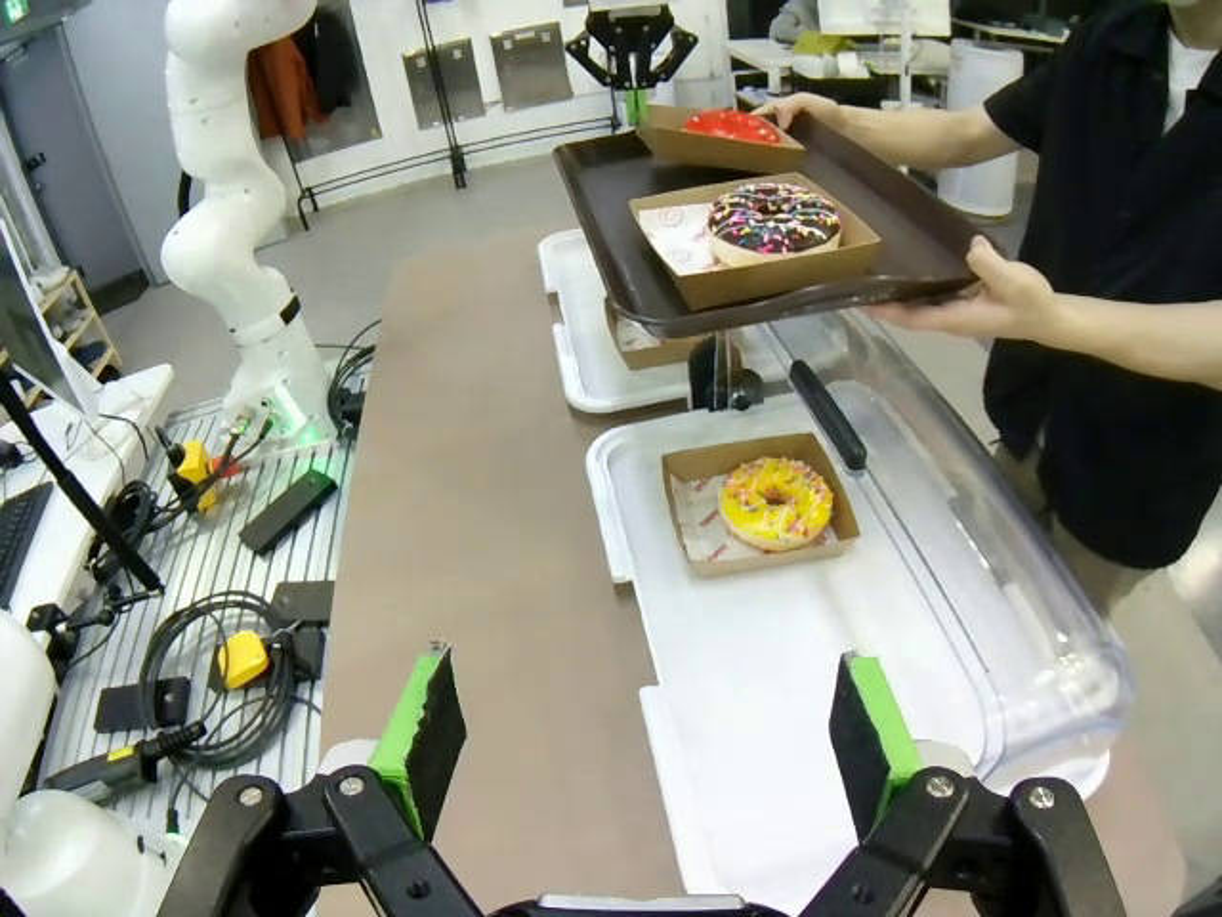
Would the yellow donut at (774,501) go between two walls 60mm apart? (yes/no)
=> no
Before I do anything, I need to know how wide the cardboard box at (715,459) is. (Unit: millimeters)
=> approx. 149mm
